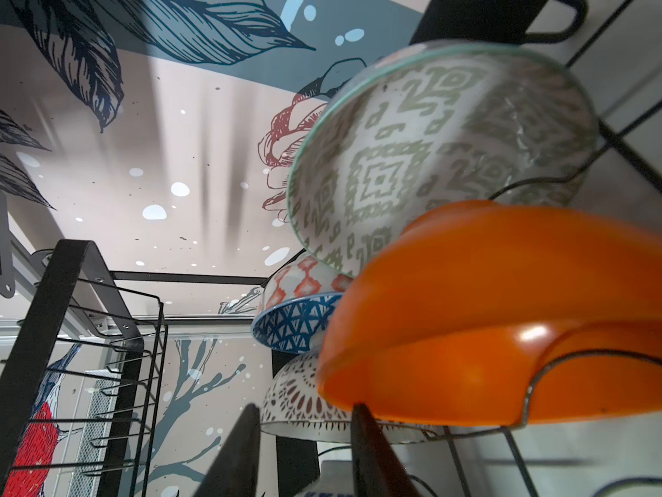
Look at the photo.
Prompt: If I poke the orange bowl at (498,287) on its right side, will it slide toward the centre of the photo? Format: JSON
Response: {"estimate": "yes"}

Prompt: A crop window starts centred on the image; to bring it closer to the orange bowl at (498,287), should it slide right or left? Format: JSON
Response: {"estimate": "right"}

